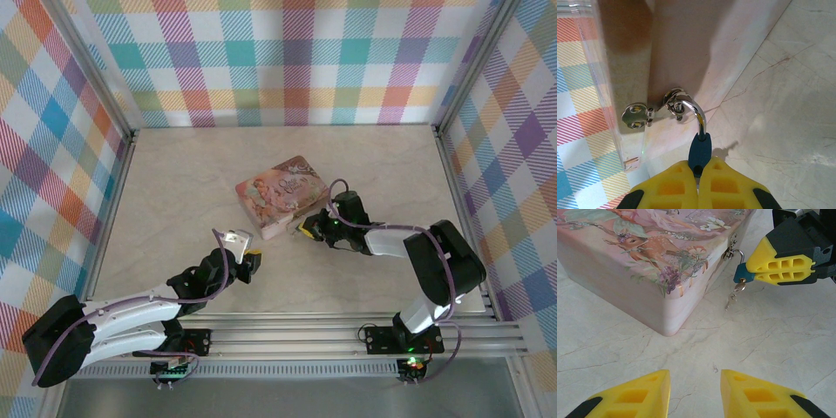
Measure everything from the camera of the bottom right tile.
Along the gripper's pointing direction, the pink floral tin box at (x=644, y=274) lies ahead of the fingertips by 0.07 m.
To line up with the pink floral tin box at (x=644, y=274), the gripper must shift left.
